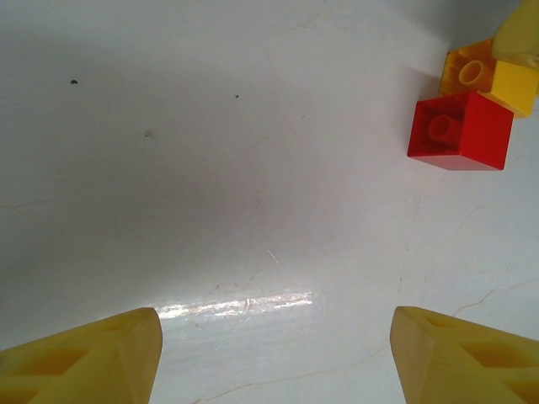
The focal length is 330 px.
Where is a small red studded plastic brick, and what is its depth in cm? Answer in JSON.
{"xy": [461, 130], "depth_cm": 16.1}
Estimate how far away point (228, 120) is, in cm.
13.7
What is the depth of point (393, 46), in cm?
17.3
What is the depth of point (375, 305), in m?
0.184
